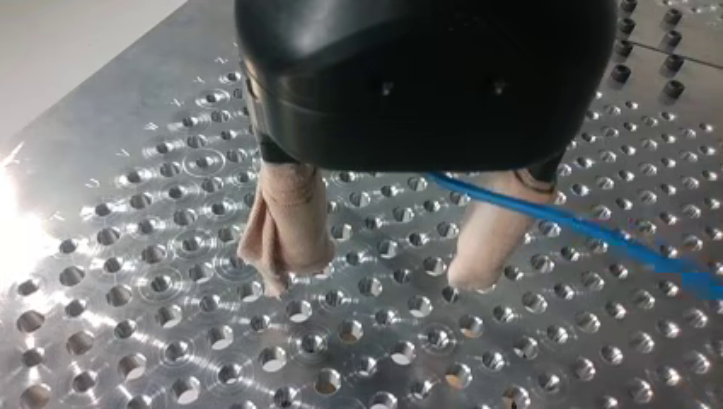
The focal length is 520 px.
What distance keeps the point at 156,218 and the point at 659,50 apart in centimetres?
31.2

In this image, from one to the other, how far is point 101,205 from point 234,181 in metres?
0.05

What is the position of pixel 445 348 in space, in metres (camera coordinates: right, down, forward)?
(0.028, 0.046, 0.184)

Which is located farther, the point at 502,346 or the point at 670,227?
the point at 670,227

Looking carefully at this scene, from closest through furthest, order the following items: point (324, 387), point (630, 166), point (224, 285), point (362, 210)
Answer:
point (324, 387)
point (224, 285)
point (362, 210)
point (630, 166)

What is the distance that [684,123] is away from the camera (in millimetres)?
281

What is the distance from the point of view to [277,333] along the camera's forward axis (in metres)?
0.18

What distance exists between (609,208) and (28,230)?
0.796ft

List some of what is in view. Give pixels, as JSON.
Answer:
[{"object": "blue cable", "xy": [595, 234]}]

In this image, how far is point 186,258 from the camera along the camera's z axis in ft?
0.65

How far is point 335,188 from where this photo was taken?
228 mm

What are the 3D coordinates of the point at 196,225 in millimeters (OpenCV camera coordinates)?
(-69, 2, 209)

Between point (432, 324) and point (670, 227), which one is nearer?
point (432, 324)

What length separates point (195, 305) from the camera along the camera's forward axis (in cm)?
18.6

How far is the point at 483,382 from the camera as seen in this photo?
17.8 centimetres

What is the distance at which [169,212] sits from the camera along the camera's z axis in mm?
212

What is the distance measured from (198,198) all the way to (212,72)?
3.47 inches

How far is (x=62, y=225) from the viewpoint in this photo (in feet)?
0.67
